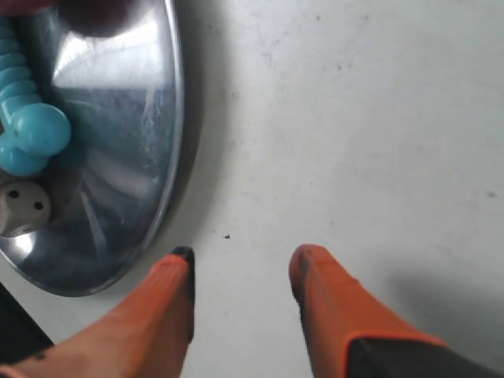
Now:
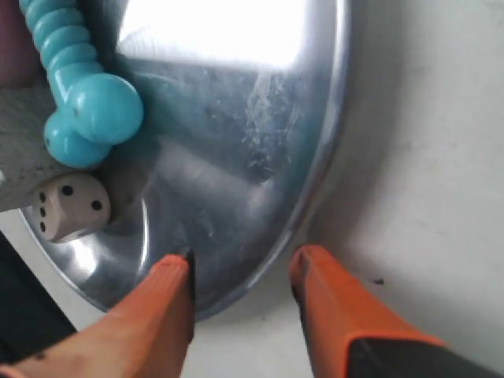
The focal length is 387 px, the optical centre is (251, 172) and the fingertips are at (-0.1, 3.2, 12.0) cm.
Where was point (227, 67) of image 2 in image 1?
[126, 95]
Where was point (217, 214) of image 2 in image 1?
[126, 206]
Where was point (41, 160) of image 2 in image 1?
out of view
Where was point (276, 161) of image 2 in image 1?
[160, 164]
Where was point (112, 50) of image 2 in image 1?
[49, 84]
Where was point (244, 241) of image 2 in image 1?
[143, 223]
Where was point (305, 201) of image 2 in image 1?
[173, 185]
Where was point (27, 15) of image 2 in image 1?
out of view
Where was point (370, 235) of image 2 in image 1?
[219, 205]
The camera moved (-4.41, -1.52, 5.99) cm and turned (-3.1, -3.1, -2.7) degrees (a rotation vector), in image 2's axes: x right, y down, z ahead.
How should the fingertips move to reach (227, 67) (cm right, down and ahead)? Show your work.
In image 1: (126, 95)
Lens distortion: small
Corrected for the turn = (126, 95) rotated by (3.1, 3.1, 2.7) degrees = (152, 69)
Parallax in x = 152 − 227 = -75 px
Pixels from centre = 152 − 251 = -99 px
Depth = (focal length × move right − pixels from centre × move ahead) / parallax = (387 × (-4.41) − (-99) × 5.99) / (-75) = (-1706.67 − (-593.01)) / (-75) = -1113.66 / (-75) = 14.8 cm
Right of the camera = (x − centre x) × depth / focal length = (227 − 251) × 14.8 / 387 = -0.9 cm
Down from the camera = (y − centre y) × depth / focal length = (67 − 172) × 14.8 / 387 = -4.0 cm
From the fingertips = (right, down, depth) − fingertips = (-0.9, -4.0, 14.8) − (-0.1, 3.2, 12.0) = (-0.8, -7.2, 2.8) cm
Between the fingers? no
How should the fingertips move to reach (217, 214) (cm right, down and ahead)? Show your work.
In image 1: (126, 206)
Lens distortion: small
Corrected for the turn = (126, 206) rotated by (3.1, 3.1, 2.7) degrees = (148, 179)
Parallax in x = 148 − 217 = -69 px
Pixels from centre = 148 − 251 = -103 px
Depth = (focal length × move right − pixels from centre × move ahead) / parallax = (387 × (-4.41) − (-103) × 5.99) / (-69) = (-1706.67 − (-616.97)) / (-69) = -1089.7 / (-69) = 15.8 cm
Right of the camera = (x − centre x) × depth / focal length = (217 − 251) × 15.8 / 387 = -1.4 cm
Down from the camera = (y − centre y) × depth / focal length = (214 − 172) × 15.8 / 387 = 1.7 cm
From the fingertips = (right, down, depth) − fingertips = (-1.4, 1.7, 15.8) − (-0.1, 3.2, 12.0) = (-1.3, -1.5, 3.8) cm
Between the fingers? no
